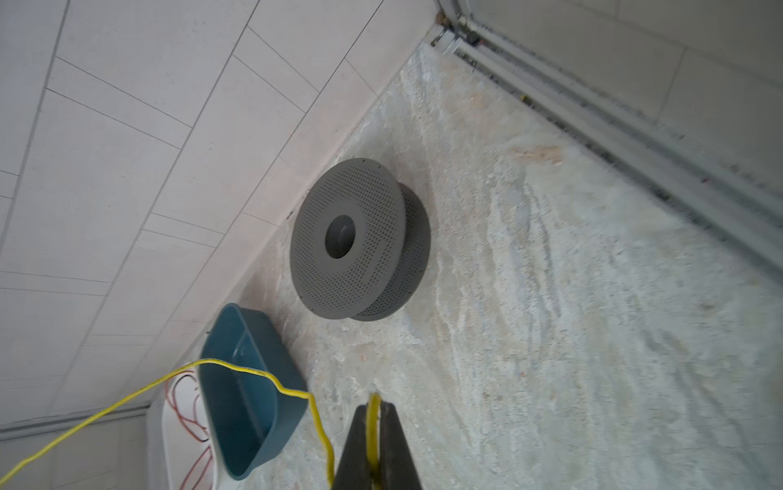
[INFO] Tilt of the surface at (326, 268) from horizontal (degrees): 3
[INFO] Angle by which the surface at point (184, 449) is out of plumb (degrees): 10
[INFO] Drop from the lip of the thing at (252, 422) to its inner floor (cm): 6
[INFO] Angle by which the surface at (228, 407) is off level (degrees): 82
